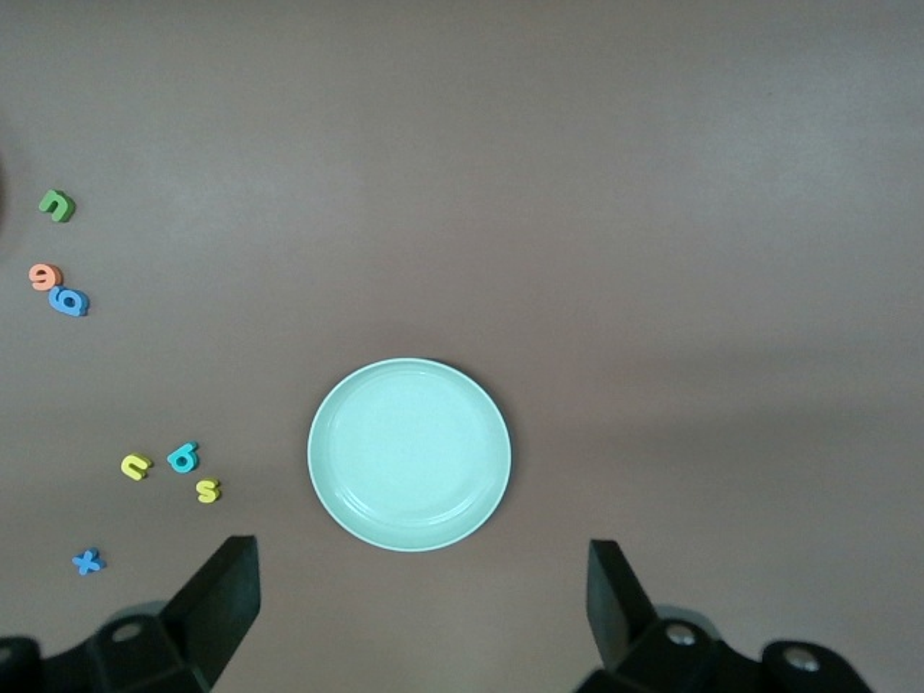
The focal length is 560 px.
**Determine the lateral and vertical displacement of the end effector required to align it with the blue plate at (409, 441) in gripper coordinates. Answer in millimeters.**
left by 42 millimeters, then down by 79 millimeters

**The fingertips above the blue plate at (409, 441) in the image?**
no

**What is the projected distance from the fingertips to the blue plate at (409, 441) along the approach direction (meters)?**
0.393 meters

